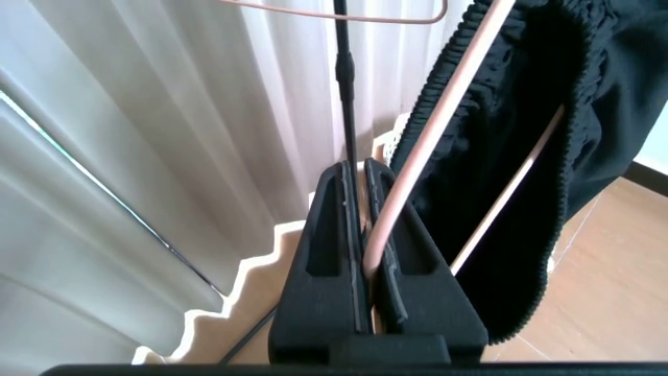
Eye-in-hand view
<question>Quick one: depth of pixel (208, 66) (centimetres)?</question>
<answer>Approx. 79.6 cm.</answer>
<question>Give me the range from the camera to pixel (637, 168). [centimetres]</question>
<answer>Approx. 132.8 cm.</answer>
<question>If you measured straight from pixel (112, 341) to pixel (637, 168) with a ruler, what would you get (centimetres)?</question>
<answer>Approx. 195.3 cm.</answer>
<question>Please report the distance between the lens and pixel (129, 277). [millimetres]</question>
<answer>Approx. 942 mm.</answer>
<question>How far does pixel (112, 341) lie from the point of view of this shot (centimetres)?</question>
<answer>Approx. 100.8 cm.</answer>
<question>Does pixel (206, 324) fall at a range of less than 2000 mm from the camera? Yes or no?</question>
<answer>Yes.</answer>
